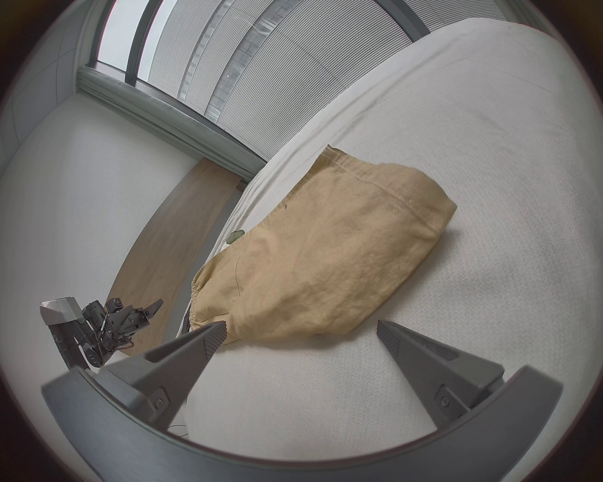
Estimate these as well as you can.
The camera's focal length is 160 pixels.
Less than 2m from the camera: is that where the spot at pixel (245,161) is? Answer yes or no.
Yes
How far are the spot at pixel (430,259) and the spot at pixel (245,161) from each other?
I'd say 1.381m.
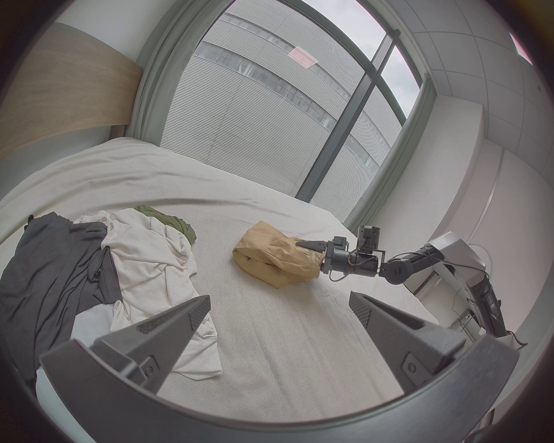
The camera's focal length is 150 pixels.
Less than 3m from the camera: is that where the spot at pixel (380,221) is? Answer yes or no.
Yes
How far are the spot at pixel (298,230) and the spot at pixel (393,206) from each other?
I'd say 1.688m.
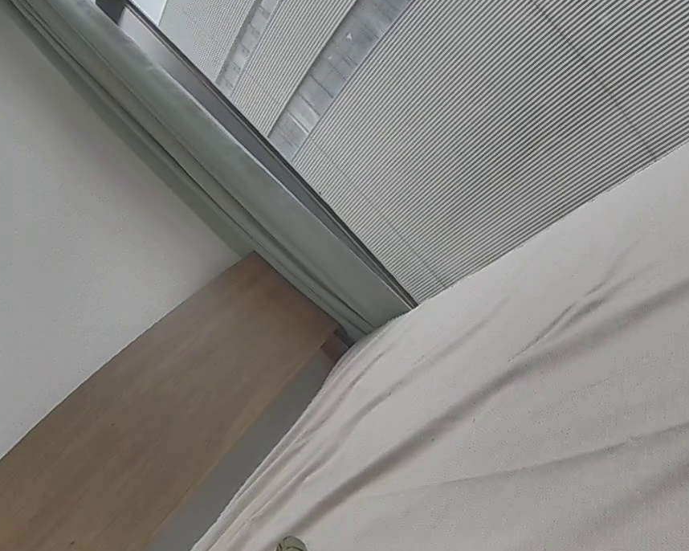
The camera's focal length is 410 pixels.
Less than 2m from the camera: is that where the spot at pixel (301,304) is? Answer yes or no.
Yes
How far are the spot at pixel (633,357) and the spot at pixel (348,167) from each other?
I'd say 1.034m.
